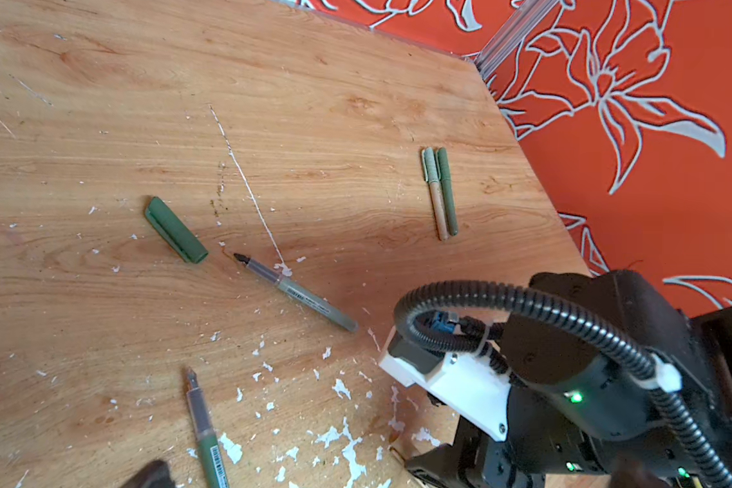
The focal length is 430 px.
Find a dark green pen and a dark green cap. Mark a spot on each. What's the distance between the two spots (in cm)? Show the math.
Dark green pen: pixel (217, 478), depth: about 27.2 cm
Dark green cap: pixel (175, 232), depth: about 33.5 cm
Gap in the image plane: about 15.6 cm
Depth gap = 33.5 - 27.2 = 6.3 cm
Distance = sqrt(gap in the image plane^2 + depth gap^2) = sqrt(15.6^2 + 6.3^2) = 16.8 cm
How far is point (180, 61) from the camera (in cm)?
43.1
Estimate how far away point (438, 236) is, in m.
0.53
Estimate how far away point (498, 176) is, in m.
0.70
